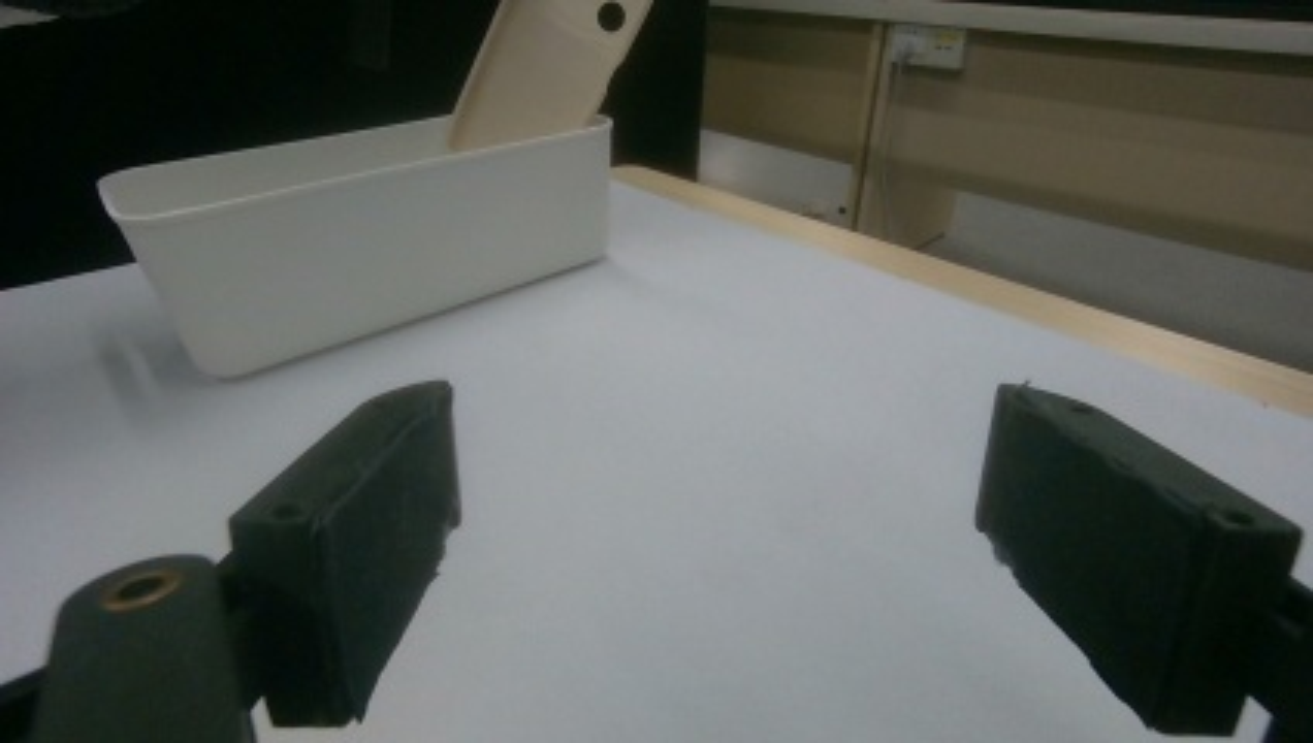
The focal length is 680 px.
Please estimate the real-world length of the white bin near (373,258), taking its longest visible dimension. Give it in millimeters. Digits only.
253
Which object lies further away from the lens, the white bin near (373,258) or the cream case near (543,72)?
cream case
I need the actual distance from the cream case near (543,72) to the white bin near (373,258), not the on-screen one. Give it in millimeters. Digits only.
165
